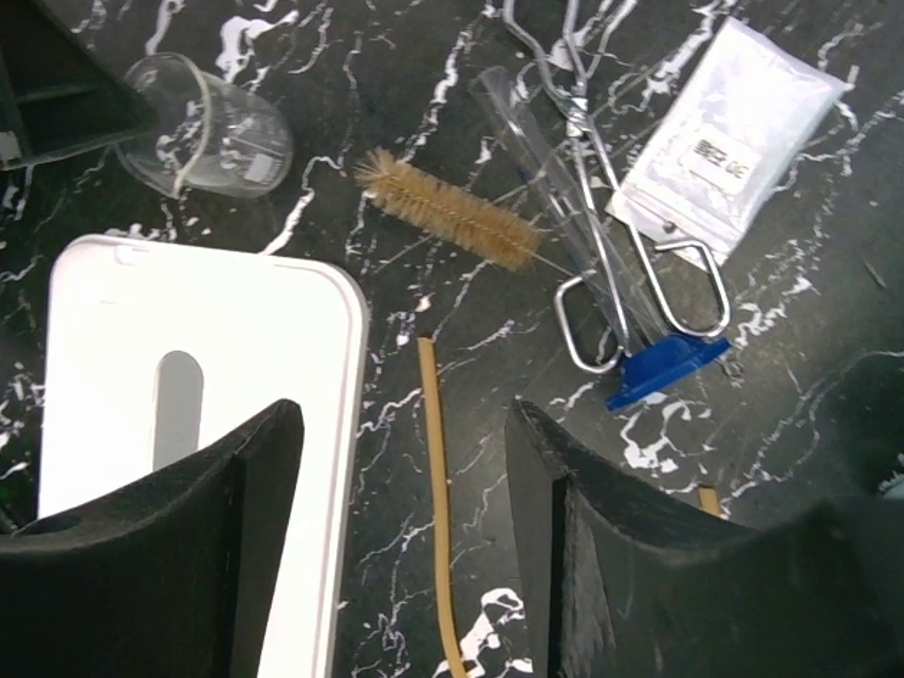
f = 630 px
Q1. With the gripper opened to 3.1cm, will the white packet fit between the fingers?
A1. no

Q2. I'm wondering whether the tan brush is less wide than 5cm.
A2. yes

